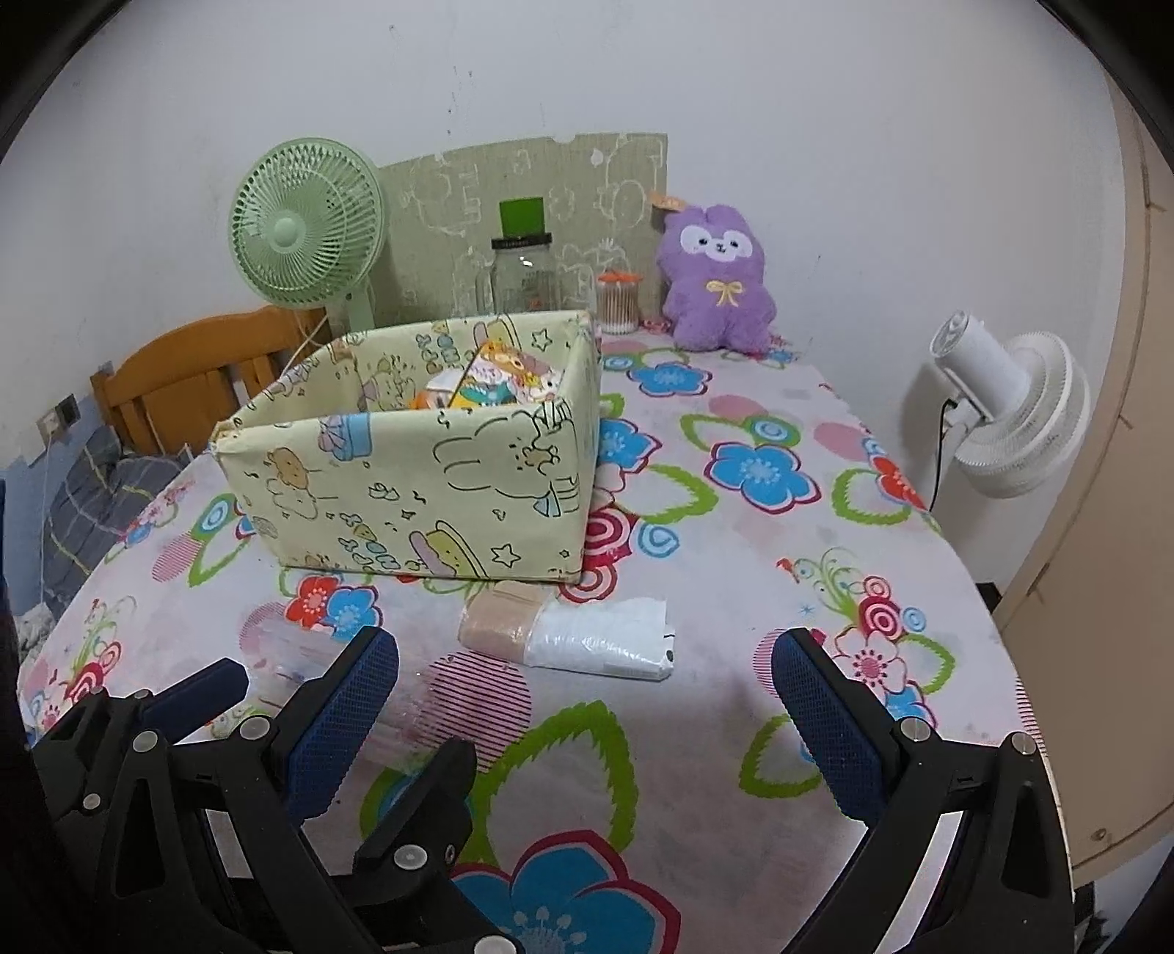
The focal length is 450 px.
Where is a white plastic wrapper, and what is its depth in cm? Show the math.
Pixel: (566, 635)
Edges: (563, 670), (571, 602)
Size in pixels = √((571 − 563)² + (670 − 602)²) = 68 px
Actual size ≈ 3.0 cm
Distance = focal length × actual size / size in pixels = 450 × 3.0 / 68 = 19.9 cm
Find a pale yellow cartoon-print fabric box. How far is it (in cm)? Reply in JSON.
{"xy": [434, 476], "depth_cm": 18.4}
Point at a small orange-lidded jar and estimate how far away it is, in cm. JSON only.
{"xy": [617, 302], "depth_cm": 53.3}
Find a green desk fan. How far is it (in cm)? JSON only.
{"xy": [307, 227], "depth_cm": 35.1}
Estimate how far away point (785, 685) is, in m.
0.100
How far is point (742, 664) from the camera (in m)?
0.180
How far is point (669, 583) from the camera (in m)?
0.221
